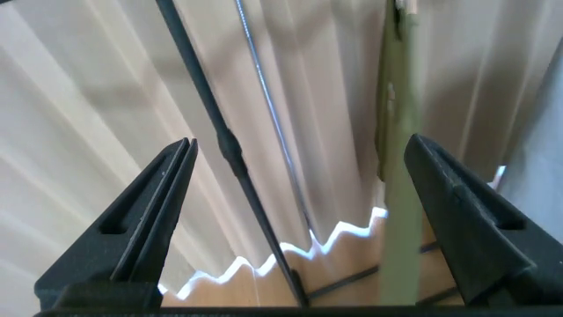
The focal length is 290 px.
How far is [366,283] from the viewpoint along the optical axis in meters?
1.033

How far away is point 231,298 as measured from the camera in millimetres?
1069

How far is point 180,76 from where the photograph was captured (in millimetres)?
567

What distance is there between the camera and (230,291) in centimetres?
107.8

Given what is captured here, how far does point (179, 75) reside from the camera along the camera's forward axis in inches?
22.24
